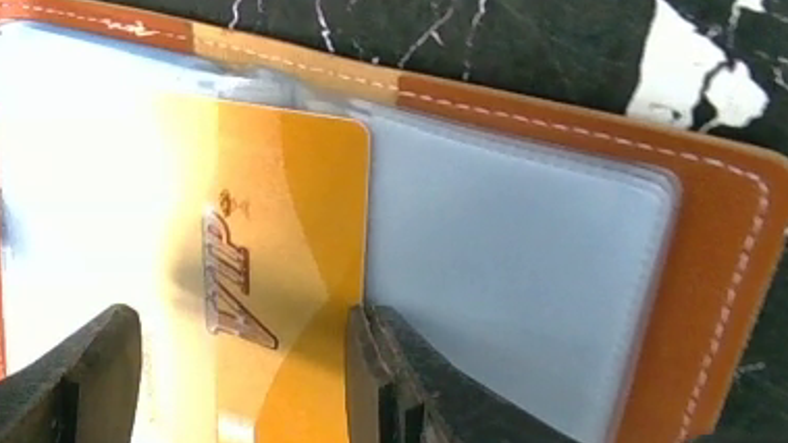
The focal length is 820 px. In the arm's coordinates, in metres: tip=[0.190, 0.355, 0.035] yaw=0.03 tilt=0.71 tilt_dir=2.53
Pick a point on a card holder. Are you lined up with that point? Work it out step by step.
Card holder: pixel (734, 188)
Going straight down, the gripper lands at: (273, 293)
Gap right in the image ≈ 0.071 m
Gap up in the image ≈ 0.037 m
Image right, in the arm's axes = (cos(yaw), sin(yaw)) = (cos(0.03), sin(0.03)) = (1.000, 0.030)
Image up, in the arm's axes = (-sin(yaw), cos(yaw)) = (-0.030, 1.000)
Move = gap right * image right + gap up * image up = 0.071 * (1.000, 0.030) + 0.037 * (-0.030, 1.000) = (0.070, 0.039) m
Goal = tip + move = (0.190, 0.355) + (0.070, 0.039) = (0.260, 0.394) m
Distance to move = sqrt(0.070^2 + 0.039^2) = 0.080 m
Lined up (within 0.02 m)? 0.080 >= 0.02, so no
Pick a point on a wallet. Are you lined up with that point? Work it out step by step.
Wallet: pixel (583, 254)
Going straight down, the gripper lands at: (273, 293)
Gap right in the image ≈ 0.054 m
Gap up in the image ≈ 0.023 m
Image right, in the arm's axes = (cos(yaw), sin(yaw)) = (cos(0.03), sin(0.03)) = (1.000, 0.030)
Image up, in the arm's axes = (-sin(yaw), cos(yaw)) = (-0.030, 1.000)
Move = gap right * image right + gap up * image up = 0.054 * (1.000, 0.030) + 0.023 * (-0.030, 1.000) = (0.053, 0.025) m
Goal = tip + move = (0.190, 0.355) + (0.053, 0.025) = (0.243, 0.380) m
Distance to move = sqrt(0.053^2 + 0.025^2) = 0.059 m
Lined up (within 0.02 m)? 0.059 >= 0.02, so no
